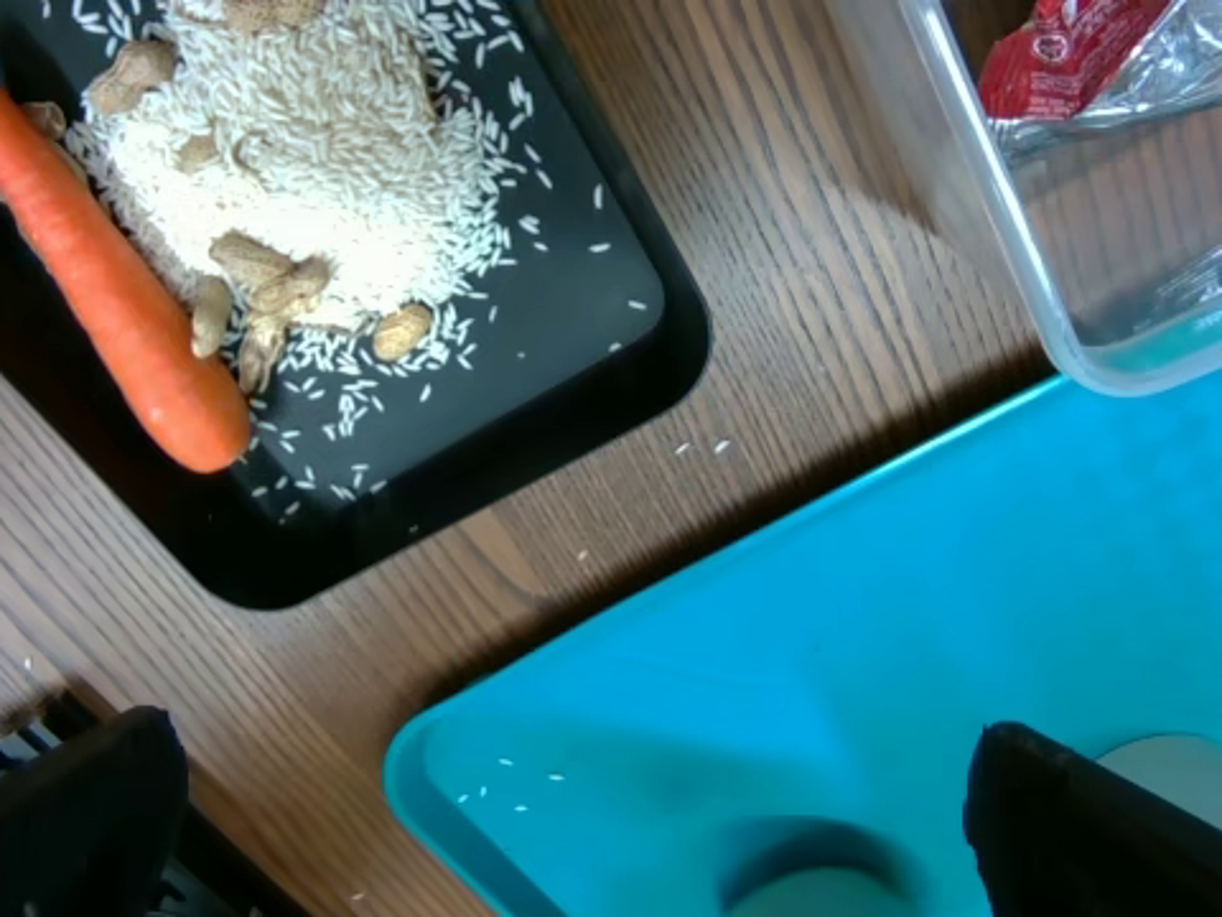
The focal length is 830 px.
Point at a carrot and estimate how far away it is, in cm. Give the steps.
Location: (95, 255)
Endpoints: (52, 277), (119, 230)
Apparent size = √((119 − 52)² + (277 − 230)²) = 82 px
Physical size ≈ 2.3 cm
Distance = focal length × physical size ÷ apparent size = 830 × 2.3 ÷ 82 = 23.3 cm
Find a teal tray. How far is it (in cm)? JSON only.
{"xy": [780, 666], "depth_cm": 33.0}
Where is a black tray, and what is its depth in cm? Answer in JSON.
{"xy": [614, 317], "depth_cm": 26.9}
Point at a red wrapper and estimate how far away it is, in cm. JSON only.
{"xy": [1073, 54], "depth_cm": 19.5}
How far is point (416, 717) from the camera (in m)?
0.334
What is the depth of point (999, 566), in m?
0.308
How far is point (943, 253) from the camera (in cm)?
26.0
